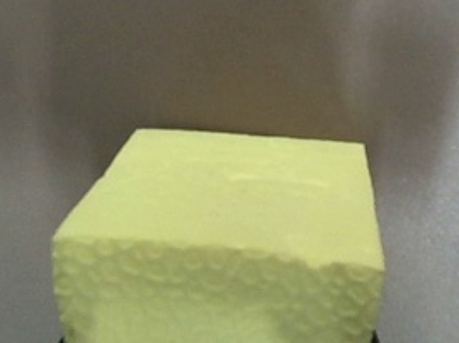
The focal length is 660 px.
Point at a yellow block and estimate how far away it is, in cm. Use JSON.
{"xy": [218, 262], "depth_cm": 11.3}
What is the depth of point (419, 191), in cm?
17.0
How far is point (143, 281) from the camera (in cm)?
11.5
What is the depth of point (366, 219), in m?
0.127
